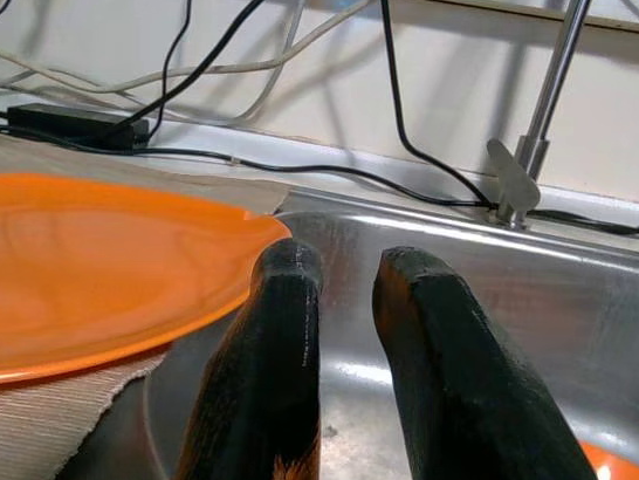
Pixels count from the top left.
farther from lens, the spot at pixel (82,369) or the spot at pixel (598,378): the spot at pixel (598,378)
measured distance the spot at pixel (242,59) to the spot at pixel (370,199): 20.9 centimetres
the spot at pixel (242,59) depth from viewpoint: 50.4 centimetres
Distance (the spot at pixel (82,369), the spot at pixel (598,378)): 46.9 centimetres
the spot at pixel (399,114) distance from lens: 42.7 centimetres
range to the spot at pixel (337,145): 53.3 centimetres
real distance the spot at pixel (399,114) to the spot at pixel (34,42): 43.3 centimetres
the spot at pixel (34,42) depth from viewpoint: 52.6 centimetres
